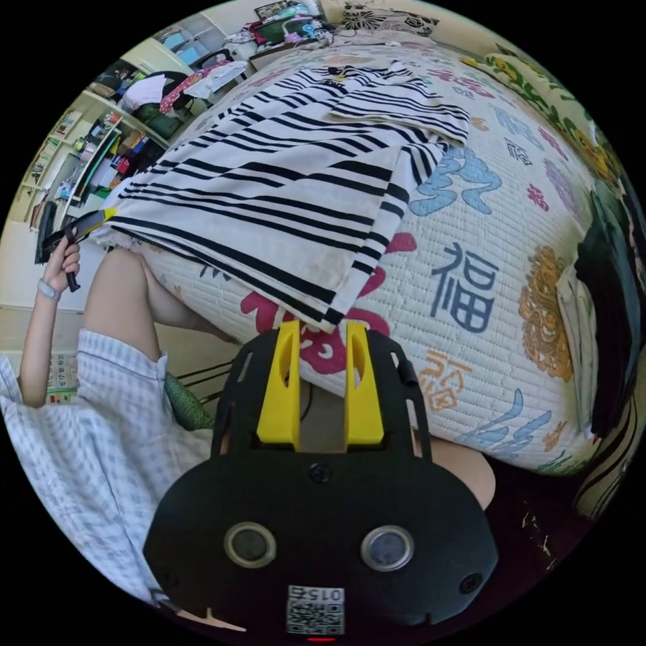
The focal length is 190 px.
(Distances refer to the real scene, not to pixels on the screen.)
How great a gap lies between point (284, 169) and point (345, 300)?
0.246m

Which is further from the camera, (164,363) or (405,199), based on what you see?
(164,363)

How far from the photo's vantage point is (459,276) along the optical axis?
0.188 meters

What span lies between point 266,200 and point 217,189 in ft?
0.495

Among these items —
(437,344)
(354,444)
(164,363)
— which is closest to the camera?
(354,444)

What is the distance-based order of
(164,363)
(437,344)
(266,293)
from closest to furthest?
(437,344) → (266,293) → (164,363)

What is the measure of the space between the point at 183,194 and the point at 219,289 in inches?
12.08

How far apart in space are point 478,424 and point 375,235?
0.915ft

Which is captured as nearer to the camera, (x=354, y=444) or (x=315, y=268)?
(x=354, y=444)

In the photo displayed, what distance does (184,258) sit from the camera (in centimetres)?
30.6

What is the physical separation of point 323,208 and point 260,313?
16.9cm

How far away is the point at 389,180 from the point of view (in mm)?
202

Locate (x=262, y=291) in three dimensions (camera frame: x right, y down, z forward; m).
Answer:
(-0.085, -0.050, 0.247)

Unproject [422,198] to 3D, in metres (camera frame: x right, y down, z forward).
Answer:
(0.130, -0.173, 0.197)

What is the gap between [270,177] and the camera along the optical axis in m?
0.248

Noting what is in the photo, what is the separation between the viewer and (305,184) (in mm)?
233

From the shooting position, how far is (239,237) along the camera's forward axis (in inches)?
10.09

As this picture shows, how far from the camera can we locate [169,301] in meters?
0.436

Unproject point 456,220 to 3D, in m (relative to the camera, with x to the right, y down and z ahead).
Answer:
(0.171, -0.140, 0.186)

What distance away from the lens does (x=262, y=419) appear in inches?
2.52

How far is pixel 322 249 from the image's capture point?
0.225 m

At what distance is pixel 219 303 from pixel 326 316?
19.3cm

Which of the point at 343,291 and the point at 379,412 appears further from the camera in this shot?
the point at 343,291
